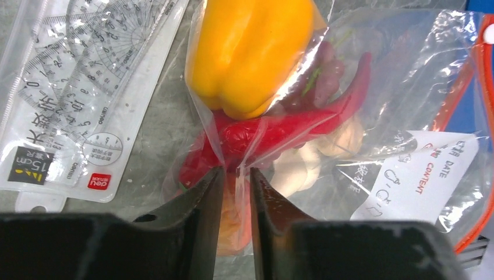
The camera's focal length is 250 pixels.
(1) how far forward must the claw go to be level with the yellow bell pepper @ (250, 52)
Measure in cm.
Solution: 4 cm
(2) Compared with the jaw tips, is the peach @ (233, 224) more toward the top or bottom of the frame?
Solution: bottom
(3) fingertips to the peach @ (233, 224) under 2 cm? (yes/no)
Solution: no
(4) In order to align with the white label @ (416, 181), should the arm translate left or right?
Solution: right
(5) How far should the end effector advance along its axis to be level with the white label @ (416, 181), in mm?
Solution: 17 mm
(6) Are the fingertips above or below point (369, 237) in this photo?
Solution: above
